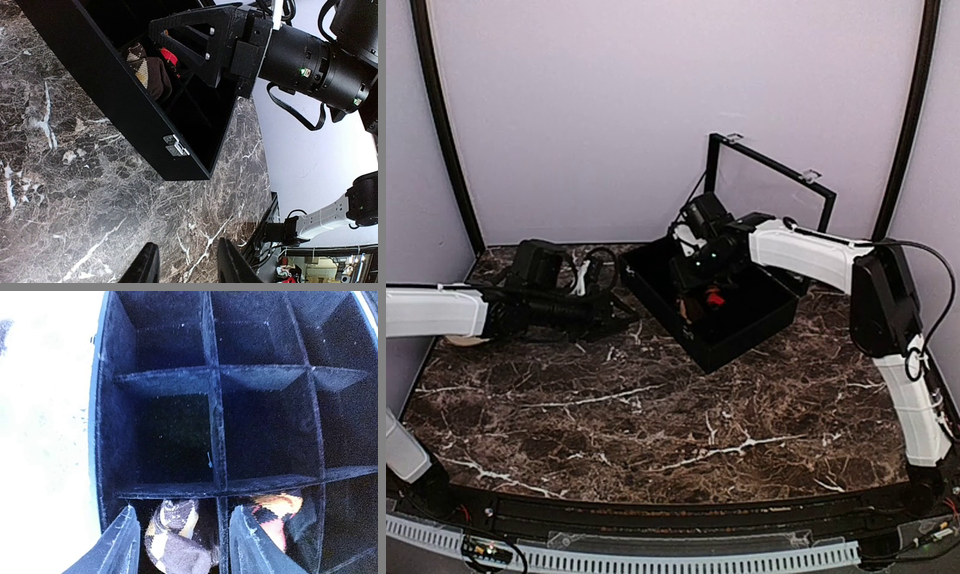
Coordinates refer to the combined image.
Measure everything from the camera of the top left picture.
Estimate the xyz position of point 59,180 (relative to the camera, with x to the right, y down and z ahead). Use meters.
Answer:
(-0.123, 0.038, 0.173)

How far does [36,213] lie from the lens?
14.7 centimetres

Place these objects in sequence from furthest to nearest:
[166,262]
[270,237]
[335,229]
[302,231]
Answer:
[335,229], [270,237], [302,231], [166,262]

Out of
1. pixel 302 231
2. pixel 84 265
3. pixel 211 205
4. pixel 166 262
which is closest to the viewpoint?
pixel 84 265

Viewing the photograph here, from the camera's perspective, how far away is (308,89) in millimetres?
150

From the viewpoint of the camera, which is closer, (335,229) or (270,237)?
(270,237)

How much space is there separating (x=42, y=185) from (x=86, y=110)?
0.095m

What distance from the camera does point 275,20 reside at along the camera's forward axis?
0.124 metres

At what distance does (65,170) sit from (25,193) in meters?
0.050

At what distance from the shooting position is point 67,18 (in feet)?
0.454

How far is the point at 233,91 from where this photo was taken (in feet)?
1.148

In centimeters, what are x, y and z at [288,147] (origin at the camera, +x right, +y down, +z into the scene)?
(38.2, 1.8, 68.0)

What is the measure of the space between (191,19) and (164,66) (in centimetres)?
9.8

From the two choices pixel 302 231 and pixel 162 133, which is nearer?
pixel 162 133

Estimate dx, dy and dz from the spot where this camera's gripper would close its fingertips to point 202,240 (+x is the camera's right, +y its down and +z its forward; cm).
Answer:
(3.0, 12.2, 24.2)

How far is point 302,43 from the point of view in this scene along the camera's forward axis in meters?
0.131

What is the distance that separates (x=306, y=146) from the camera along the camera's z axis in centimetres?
64.0

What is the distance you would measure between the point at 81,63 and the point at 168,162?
15.0 cm

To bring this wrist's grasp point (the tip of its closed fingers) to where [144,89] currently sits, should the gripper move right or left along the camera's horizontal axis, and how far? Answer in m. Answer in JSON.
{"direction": "left", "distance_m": 0.038}

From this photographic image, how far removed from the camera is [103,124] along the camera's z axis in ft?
0.728

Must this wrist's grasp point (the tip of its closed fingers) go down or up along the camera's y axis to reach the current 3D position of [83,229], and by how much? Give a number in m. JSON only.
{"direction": "down", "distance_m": 0.038}

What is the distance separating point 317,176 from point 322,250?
33.6 cm

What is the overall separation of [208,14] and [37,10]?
0.172m

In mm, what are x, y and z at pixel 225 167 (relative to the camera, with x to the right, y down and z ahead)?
(89, 55, 428)

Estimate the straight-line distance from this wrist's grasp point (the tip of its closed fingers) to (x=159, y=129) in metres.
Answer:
0.134

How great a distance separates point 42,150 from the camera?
163 millimetres
